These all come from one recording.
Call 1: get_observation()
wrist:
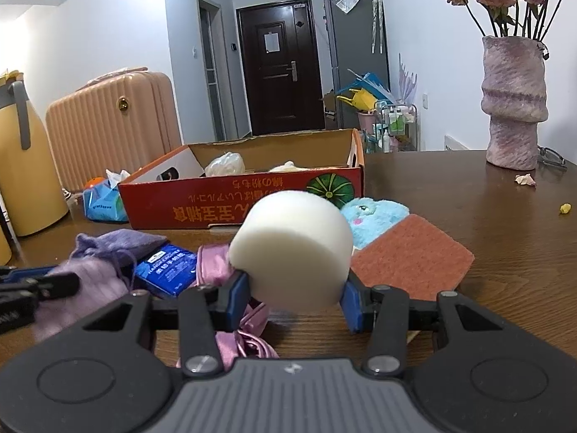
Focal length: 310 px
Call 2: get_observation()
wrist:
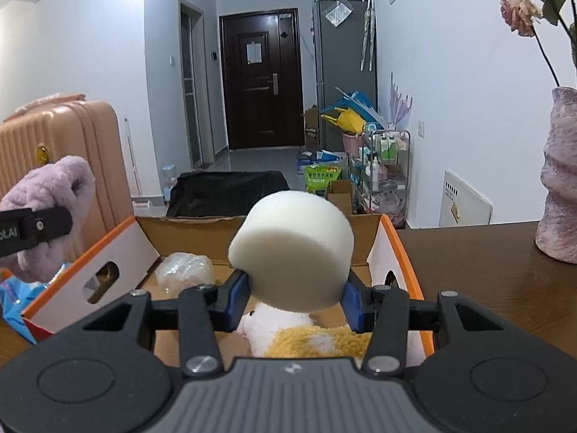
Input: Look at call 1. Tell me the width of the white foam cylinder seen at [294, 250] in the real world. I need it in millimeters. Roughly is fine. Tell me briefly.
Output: The width across the white foam cylinder seen at [294, 250] works out to 48 mm.
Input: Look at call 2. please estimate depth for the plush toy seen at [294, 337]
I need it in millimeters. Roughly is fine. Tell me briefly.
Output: The plush toy seen at [294, 337] appears at a camera distance of 198 mm.
